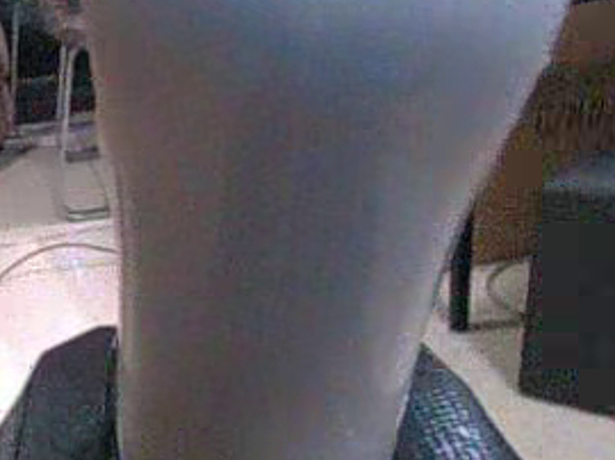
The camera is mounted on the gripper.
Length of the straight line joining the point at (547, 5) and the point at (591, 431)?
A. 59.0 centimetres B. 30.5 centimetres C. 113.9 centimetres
C. 113.9 centimetres

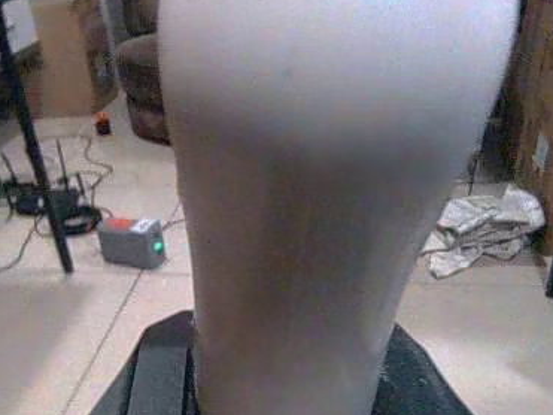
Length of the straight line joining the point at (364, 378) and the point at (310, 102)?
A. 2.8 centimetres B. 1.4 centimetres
A. 2.8 centimetres

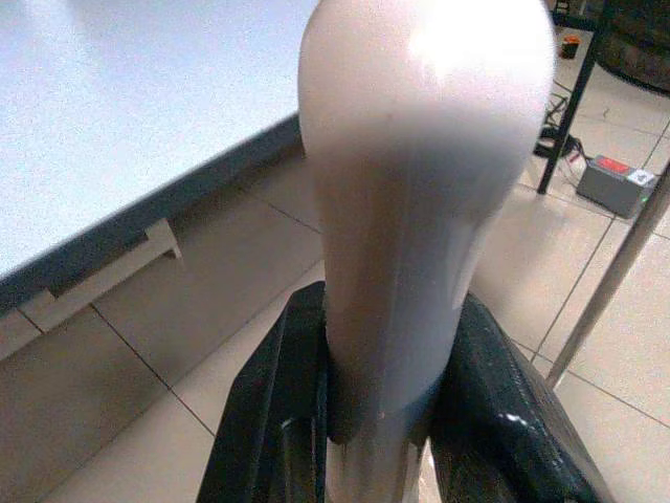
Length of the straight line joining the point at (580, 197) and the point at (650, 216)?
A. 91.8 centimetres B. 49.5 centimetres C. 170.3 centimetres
A. 91.8 centimetres

